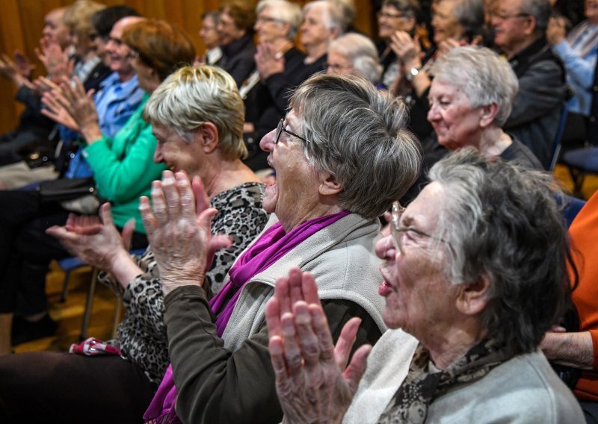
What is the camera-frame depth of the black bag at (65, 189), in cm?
326.8
